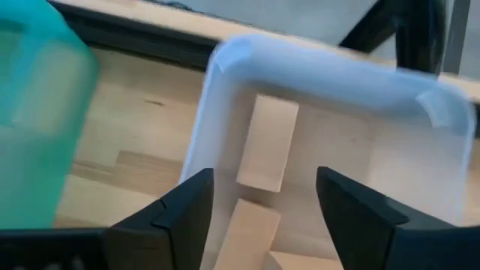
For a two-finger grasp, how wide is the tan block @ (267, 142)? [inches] 1.1 inches
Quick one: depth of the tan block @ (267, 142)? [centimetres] 16.4 centimetres
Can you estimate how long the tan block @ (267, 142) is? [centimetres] 6.2 centimetres
